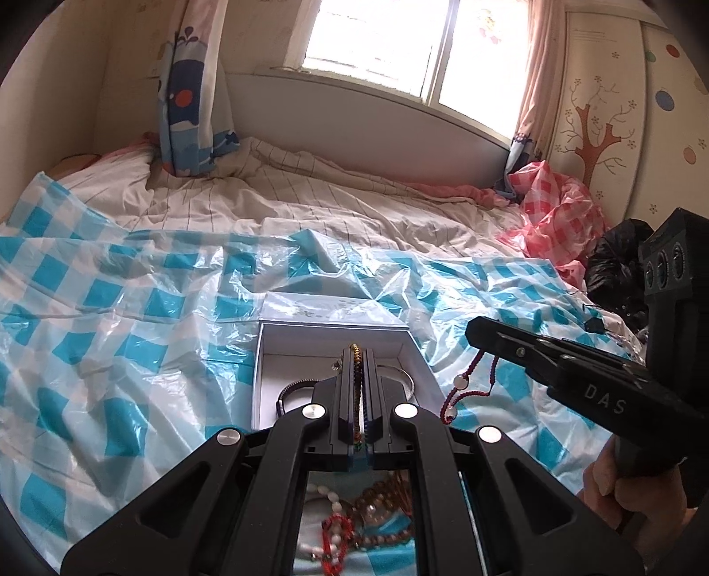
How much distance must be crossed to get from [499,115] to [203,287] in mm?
1605

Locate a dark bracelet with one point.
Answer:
(290, 390)

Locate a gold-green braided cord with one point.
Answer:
(355, 351)

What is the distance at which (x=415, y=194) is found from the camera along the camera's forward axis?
3.457ft

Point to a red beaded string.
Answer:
(465,386)

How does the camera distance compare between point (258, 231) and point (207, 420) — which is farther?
point (258, 231)

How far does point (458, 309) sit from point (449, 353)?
117mm

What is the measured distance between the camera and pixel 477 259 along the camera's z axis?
67.0 centimetres

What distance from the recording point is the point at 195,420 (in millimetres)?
193

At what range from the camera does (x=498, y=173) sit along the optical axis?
1.210 metres

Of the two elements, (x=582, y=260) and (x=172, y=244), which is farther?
(x=582, y=260)

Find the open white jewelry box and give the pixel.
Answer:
(266, 355)

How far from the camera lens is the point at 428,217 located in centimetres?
82.7

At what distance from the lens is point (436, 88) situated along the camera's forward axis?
1.012 meters

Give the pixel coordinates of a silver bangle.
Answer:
(409, 381)

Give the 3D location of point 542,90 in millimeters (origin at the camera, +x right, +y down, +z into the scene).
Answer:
(966, -1008, 853)

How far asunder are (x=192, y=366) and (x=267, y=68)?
0.992 metres

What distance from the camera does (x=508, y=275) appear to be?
65.6 cm

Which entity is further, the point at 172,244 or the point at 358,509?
the point at 172,244

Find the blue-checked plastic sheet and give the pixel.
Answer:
(111, 310)

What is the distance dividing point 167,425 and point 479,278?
2.131 ft

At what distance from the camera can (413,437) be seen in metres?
0.070

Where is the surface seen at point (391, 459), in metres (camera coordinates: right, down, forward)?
(0.011, 0.049, 0.067)
